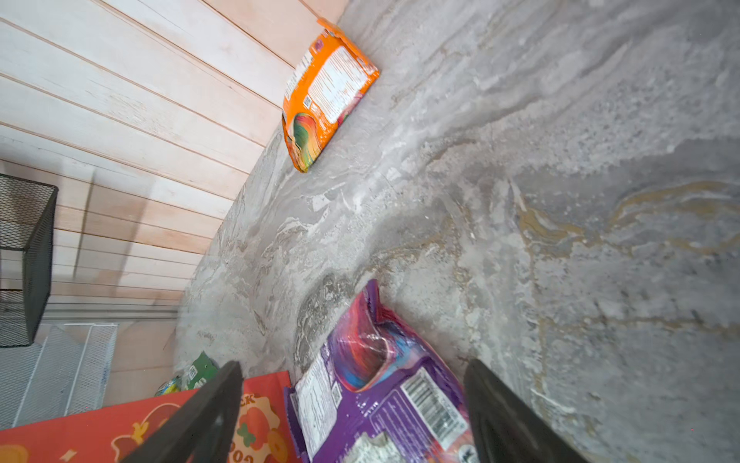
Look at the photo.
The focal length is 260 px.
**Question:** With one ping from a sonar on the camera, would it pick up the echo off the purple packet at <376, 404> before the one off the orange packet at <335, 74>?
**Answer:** Yes

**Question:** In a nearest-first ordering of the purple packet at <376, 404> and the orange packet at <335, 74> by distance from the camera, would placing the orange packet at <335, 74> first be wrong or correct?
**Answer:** Wrong

